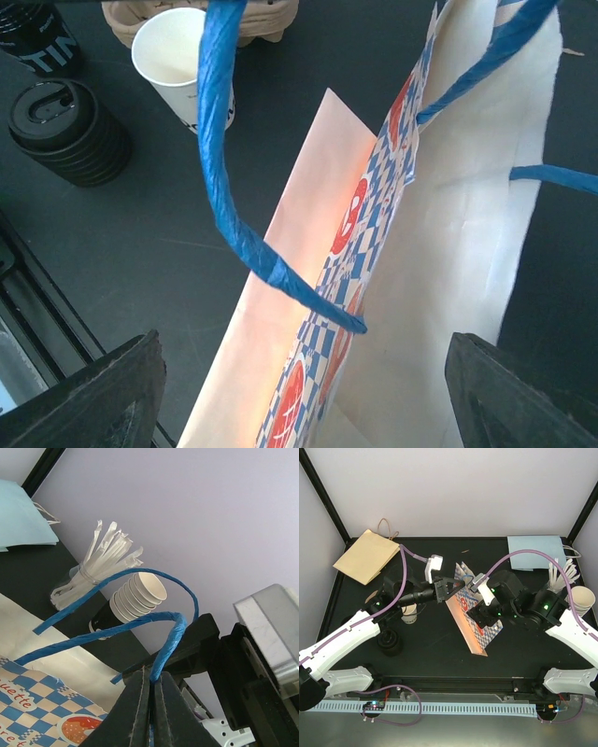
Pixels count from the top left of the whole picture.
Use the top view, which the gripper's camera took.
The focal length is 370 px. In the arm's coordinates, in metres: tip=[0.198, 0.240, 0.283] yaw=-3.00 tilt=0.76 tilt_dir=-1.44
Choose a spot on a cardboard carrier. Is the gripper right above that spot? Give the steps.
Cardboard carrier: at (266, 17)
Spot straight below the gripper: (304, 344)
Error right in the picture: about -0.037 m
Error up in the picture: about 0.342 m
Picture right, in the arm's axes = (cos(yaw), sin(yaw)) = (cos(-3.00), sin(-3.00)) = (-0.990, -0.141)
Picture up, in the arm's axes = (-sin(yaw), cos(yaw)) = (0.141, -0.990)
Move = error right * picture right + error up * picture up = -0.037 * (-0.990, -0.141) + 0.342 * (0.141, -0.990) = (0.085, -0.333) m
Target = tip + move = (0.198, 0.240) + (0.085, -0.333) = (0.283, -0.093) m
Length of the move = sqrt(0.085^2 + (-0.333)^2) = 0.344 m
Lined up (within 0.02 m)? 0.344 >= 0.02, so no
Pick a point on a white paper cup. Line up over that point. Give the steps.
White paper cup: at (178, 56)
Spot straight below the gripper: (304, 344)
Error right in the picture: about -0.127 m
Error up in the picture: about 0.283 m
Picture right, in the arm's axes = (cos(yaw), sin(yaw)) = (cos(-3.00), sin(-3.00)) = (-0.990, -0.141)
Picture up, in the arm's axes = (-sin(yaw), cos(yaw)) = (0.141, -0.990)
Move = error right * picture right + error up * picture up = -0.127 * (-0.990, -0.141) + 0.283 * (0.141, -0.990) = (0.166, -0.262) m
Target = tip + move = (0.198, 0.240) + (0.166, -0.262) = (0.364, -0.022) m
Length of the move = sqrt(0.166^2 + (-0.262)^2) = 0.310 m
Lined up before moving (within 0.02 m)? 0.310 >= 0.02, so no
